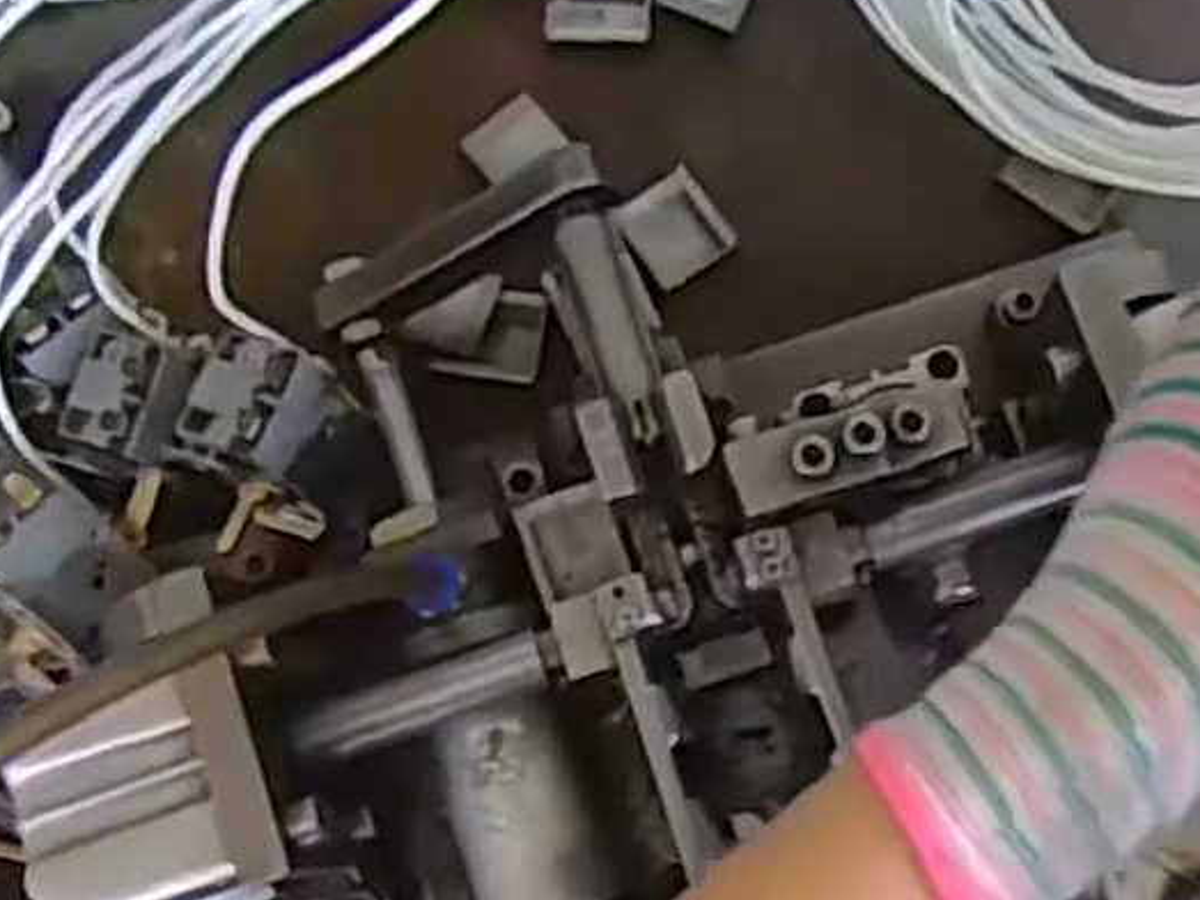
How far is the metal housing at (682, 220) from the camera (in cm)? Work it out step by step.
Opposite edges: (647, 187), (704, 272)
True size ≈ 3.0 cm
Size in the image = sqrt((704 - 647)^2 + (272 - 187)^2) = 102 px
Focal length ≈ 1500 px
Depth = focal length * true size / size in the image = 1500 * 3.0 / 102 = 44.1 cm
